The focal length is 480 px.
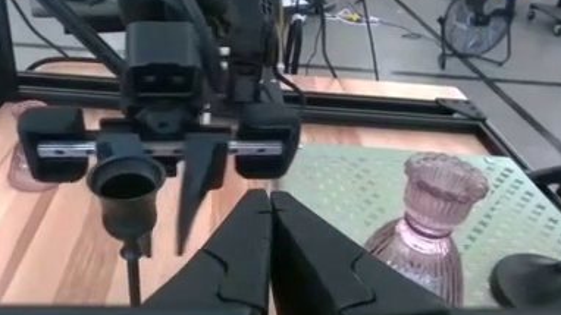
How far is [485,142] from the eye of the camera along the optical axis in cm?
76.3

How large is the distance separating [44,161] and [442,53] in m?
3.707

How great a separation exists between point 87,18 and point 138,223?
80.3 cm

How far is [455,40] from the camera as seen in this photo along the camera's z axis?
3.739 meters

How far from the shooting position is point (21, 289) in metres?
0.412

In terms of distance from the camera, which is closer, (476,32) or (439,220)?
(439,220)

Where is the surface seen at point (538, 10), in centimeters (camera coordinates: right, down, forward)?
(249.1, -144.2, 488.8)

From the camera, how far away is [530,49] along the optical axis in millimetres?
4083

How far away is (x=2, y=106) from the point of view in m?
0.664

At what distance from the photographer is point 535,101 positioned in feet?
10.462

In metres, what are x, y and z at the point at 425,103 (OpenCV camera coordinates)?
(0.236, -0.091, 0.821)

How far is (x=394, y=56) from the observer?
3.581m

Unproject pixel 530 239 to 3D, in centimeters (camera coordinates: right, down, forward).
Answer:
(16.8, 5.5, 34.9)

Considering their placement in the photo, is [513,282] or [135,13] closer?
[513,282]

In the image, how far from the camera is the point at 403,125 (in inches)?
30.38

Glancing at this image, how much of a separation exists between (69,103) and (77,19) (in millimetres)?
132

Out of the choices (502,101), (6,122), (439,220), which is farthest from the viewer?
(502,101)

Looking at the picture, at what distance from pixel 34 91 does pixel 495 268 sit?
656 mm

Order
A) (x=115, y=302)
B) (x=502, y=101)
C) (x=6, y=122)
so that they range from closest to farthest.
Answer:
(x=115, y=302), (x=6, y=122), (x=502, y=101)

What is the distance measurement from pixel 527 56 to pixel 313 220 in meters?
4.369

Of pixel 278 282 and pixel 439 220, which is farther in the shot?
pixel 439 220

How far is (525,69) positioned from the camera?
366.5 centimetres
